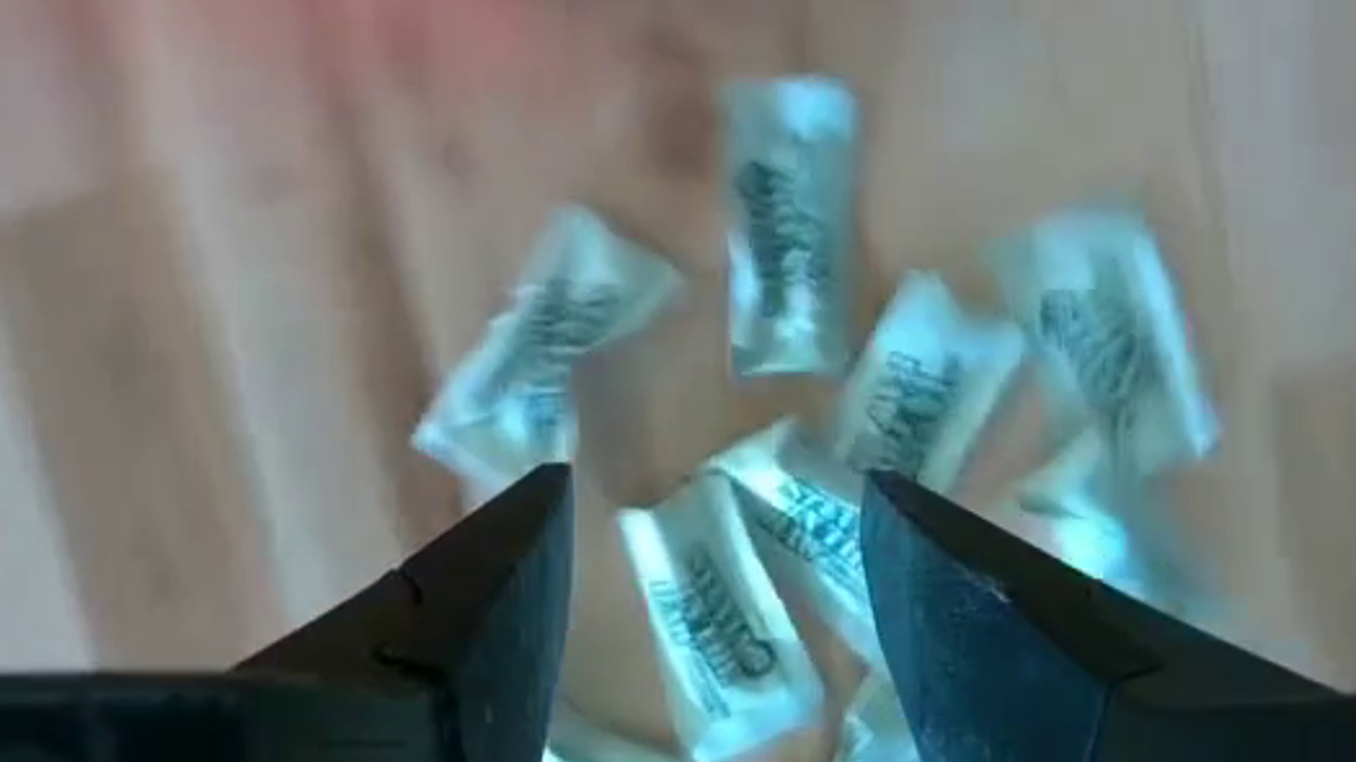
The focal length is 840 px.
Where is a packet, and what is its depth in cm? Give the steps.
Position in the image: (794, 114)
Edges: (791, 78), (791, 373)
Size in the image = 373 - 78 = 295 px
Physical size ≈ 6.4 cm
Depth = focal length * physical size / size in the image = 840 * 6.4 / 295 = 18.2 cm
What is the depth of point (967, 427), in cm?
18.7
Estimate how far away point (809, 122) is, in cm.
18.2
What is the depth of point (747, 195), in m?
0.182
